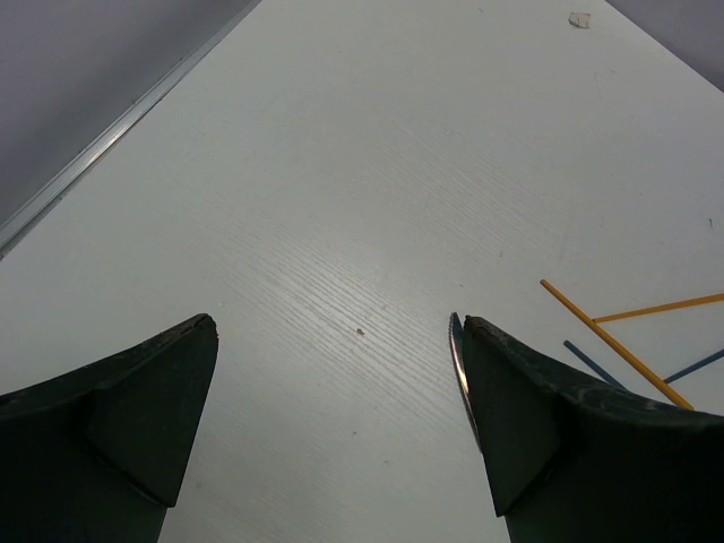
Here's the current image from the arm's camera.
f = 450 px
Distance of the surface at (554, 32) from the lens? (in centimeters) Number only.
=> 48.4
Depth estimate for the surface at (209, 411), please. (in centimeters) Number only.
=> 33.1
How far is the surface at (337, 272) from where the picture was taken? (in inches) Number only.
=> 14.7
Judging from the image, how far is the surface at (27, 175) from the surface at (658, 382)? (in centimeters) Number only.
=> 58.2
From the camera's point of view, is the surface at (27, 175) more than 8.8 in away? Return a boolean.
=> True
